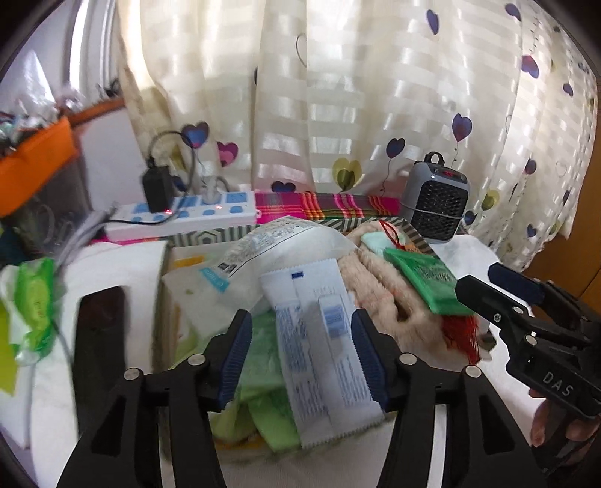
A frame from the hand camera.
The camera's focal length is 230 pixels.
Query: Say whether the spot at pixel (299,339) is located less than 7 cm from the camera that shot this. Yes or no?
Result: No.
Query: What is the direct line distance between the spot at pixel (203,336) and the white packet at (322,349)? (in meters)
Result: 0.085
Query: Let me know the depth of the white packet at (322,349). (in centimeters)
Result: 15.9
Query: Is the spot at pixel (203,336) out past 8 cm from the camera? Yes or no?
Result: Yes.
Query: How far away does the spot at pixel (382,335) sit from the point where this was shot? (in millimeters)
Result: 91
